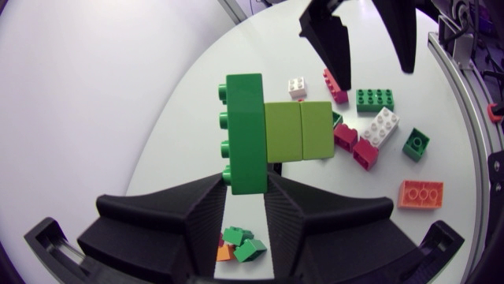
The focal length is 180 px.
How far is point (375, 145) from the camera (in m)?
0.183
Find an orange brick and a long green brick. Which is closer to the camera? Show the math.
Orange brick: at (226, 249), depth ~ 20.5 cm
Long green brick: at (240, 93), depth ~ 9.9 cm
Depths: 9.9 < 20.5
Answer: long green brick
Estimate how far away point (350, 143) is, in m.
0.197
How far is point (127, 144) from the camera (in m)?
0.551
